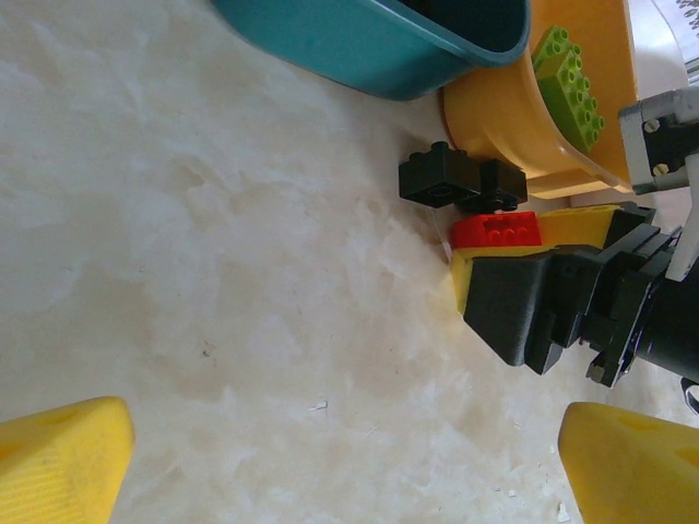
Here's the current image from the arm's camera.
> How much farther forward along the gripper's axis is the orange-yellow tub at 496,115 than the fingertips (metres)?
Close to 0.182 m.
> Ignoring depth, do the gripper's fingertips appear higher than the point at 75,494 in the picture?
Yes.
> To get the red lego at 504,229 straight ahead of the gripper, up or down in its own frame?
In the gripper's own frame, pointing straight at the red lego at 504,229 requires the gripper to move down.
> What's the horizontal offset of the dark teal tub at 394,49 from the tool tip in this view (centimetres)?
Looks like 2.0 cm right.
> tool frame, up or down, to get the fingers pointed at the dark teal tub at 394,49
To aim directly at the dark teal tub at 394,49, the end effector must shift, in its own frame, up.
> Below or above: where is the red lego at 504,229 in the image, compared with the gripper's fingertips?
The red lego at 504,229 appears above the gripper's fingertips in the image.
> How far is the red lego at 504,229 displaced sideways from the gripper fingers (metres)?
Approximately 0.094 m right.
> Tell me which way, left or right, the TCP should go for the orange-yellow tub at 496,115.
That's right.
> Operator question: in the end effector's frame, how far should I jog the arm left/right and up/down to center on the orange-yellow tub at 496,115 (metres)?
It's 0.083 m right and 0.043 m up in the gripper's frame.
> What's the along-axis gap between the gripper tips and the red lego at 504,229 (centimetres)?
About 16.9 cm, forward only.
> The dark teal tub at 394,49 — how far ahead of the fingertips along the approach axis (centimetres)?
About 13.2 cm, forward only.
